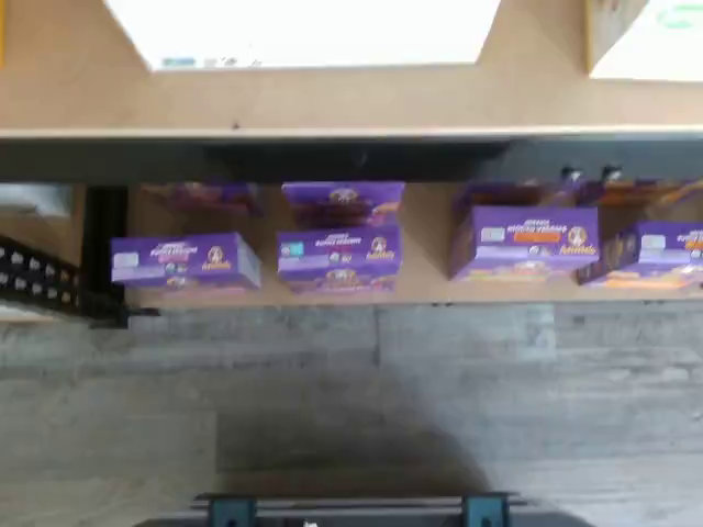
- depth of the shelf board located at (330, 103): 29 cm.
- estimated depth of the spot at pixel (233, 323): 100 cm.
- more distant: the spot at pixel (527, 236) or the spot at pixel (456, 365): The spot at pixel (456, 365).
- the spot at pixel (250, 83) or the spot at pixel (93, 388) farther away: The spot at pixel (93, 388).
- direct distance the spot at pixel (250, 83)–the spot at pixel (233, 323): 74 cm.
- the spot at pixel (532, 486) camera range: 96 cm.
